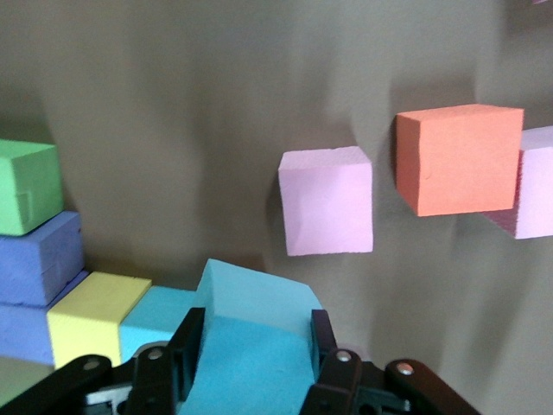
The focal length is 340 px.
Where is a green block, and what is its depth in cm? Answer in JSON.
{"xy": [26, 186], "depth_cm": 24.8}
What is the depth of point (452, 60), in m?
0.241
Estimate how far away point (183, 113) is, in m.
0.268
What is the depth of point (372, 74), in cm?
24.8
